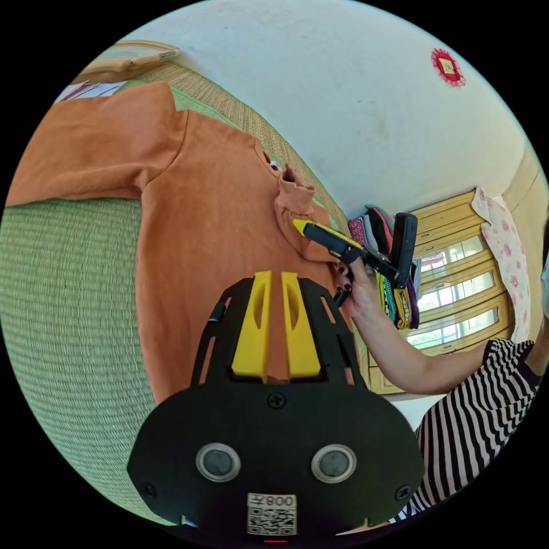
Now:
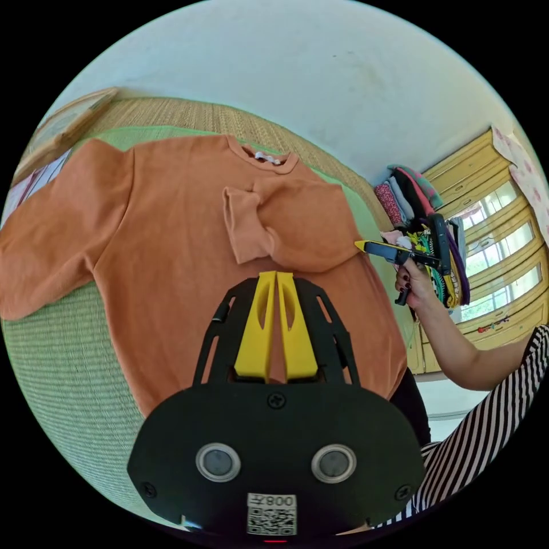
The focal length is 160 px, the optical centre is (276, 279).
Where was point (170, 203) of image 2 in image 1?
[209, 170]
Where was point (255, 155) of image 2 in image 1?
[271, 162]
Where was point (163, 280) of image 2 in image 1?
[196, 225]
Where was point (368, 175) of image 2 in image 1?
[346, 208]
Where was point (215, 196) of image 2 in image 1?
[240, 181]
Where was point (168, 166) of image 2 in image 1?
[211, 141]
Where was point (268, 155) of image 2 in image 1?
[279, 166]
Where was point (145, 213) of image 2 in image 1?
[191, 168]
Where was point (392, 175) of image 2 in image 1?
[367, 213]
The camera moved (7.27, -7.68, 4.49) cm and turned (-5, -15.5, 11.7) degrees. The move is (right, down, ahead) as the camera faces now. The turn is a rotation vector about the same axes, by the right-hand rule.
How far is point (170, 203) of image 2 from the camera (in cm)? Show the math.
Match in image 1: (209, 170)
Lens distortion: too large to triangulate
Depth ≈ 20.5 cm
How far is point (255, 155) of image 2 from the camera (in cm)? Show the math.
Match in image 1: (271, 162)
Lens distortion: too large to triangulate
Depth ≈ 36.0 cm
